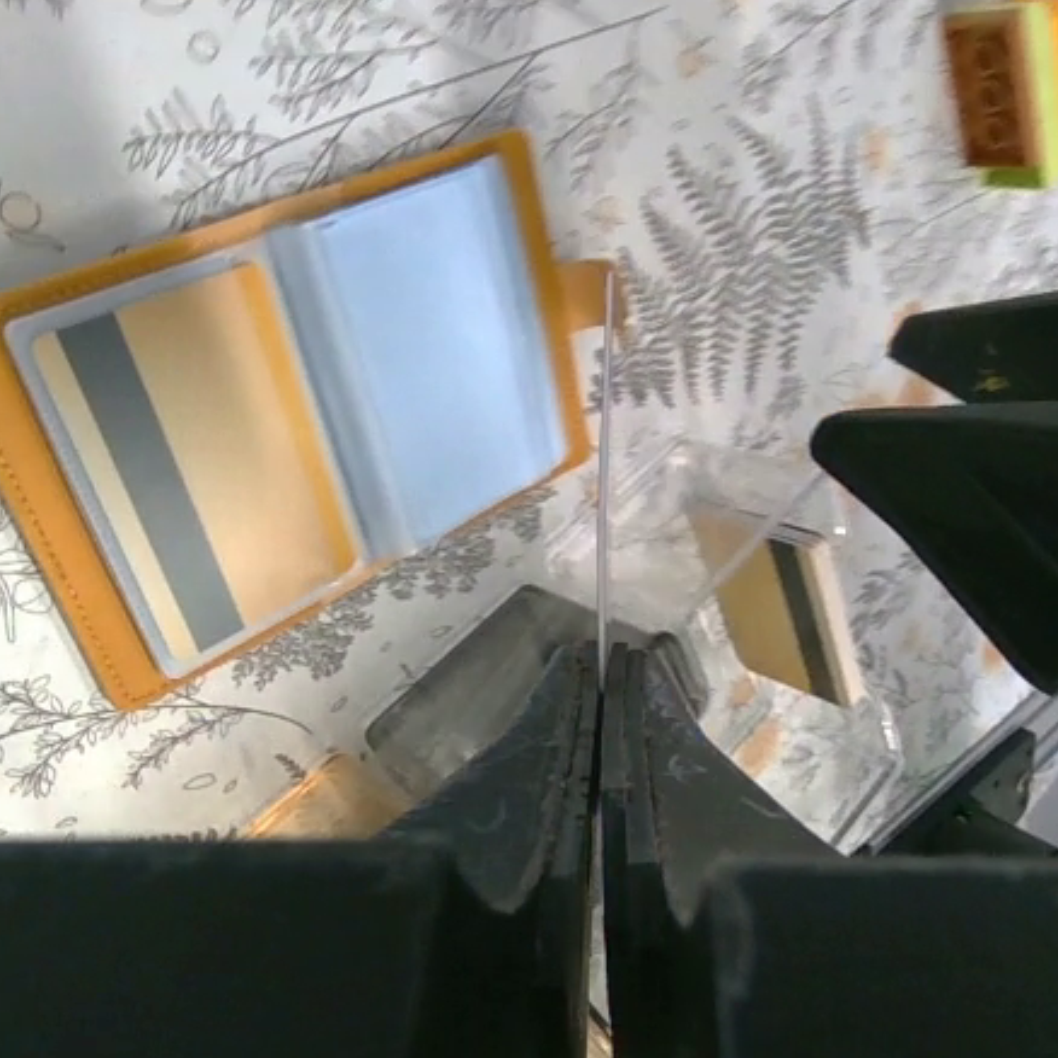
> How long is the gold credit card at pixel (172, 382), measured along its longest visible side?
Around 8.7 cm long.
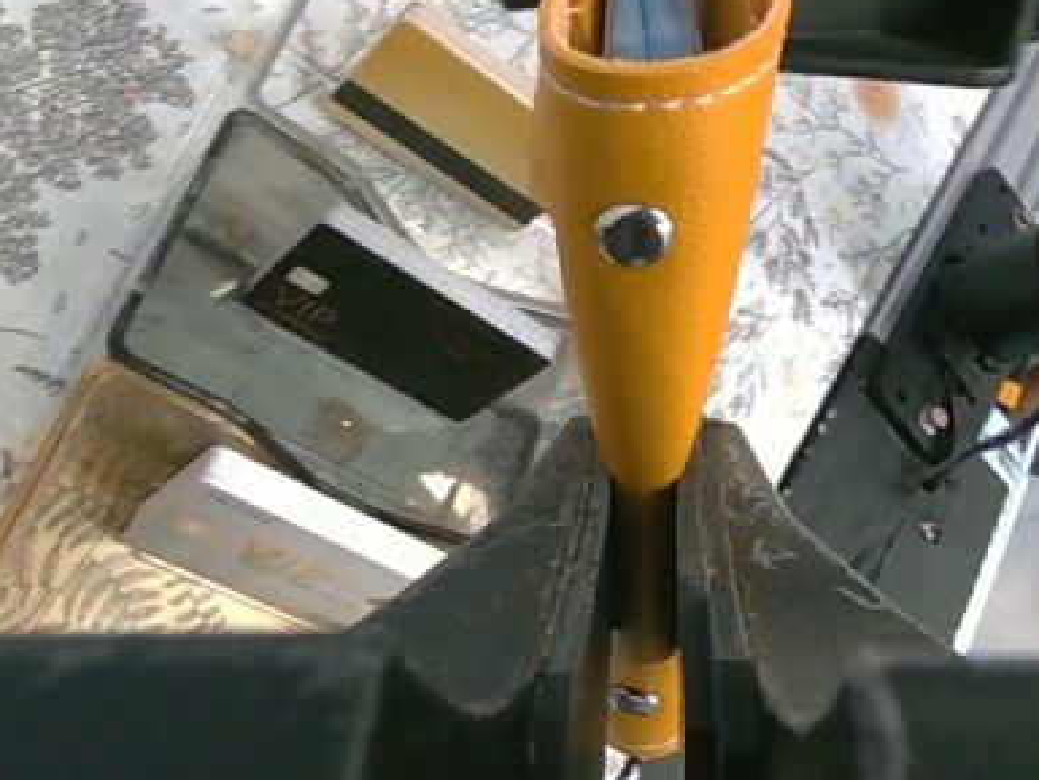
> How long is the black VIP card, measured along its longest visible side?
Around 8.5 cm long.
